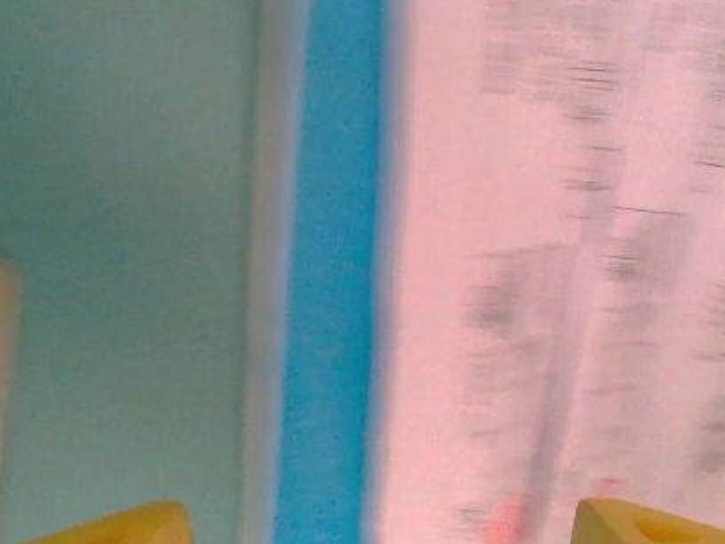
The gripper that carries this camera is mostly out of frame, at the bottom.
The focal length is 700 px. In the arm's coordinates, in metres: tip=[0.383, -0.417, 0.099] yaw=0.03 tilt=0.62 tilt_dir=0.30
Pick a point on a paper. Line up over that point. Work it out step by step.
Paper: pixel (667, 63)
Going straight down, the gripper lands at: (194, 361)
Error right in the image ~ 0.146 m
Error up in the image ~ 0.059 m
Image right, in the arm's axes = (cos(yaw), sin(yaw)) = (cos(0.03), sin(0.03)) = (1.000, 0.030)
Image up, in the arm's axes = (-sin(yaw), cos(yaw)) = (-0.030, 1.000)
Move = error right * image right + error up * image up = 0.146 * (1.000, 0.030) + 0.059 * (-0.030, 1.000) = (0.144, 0.063) m
Target = tip + move = (0.383, -0.417) + (0.144, 0.063) = (0.527, -0.354) m
Distance to move = sqrt(0.144**2 + 0.063**2) = 0.157 m
Lined up already (within 0.02 m)? 0.157 >= 0.02, so no
